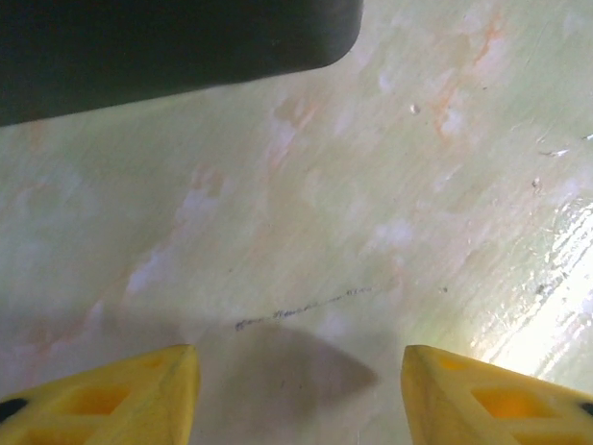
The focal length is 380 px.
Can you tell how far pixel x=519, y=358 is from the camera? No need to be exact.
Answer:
9 centimetres
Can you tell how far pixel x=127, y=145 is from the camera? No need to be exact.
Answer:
11 centimetres
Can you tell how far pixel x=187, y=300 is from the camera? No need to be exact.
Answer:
10 centimetres
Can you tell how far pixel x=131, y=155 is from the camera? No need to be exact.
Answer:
11 centimetres
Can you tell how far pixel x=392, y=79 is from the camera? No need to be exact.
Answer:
10 centimetres
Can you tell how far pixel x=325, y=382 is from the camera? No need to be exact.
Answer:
10 centimetres
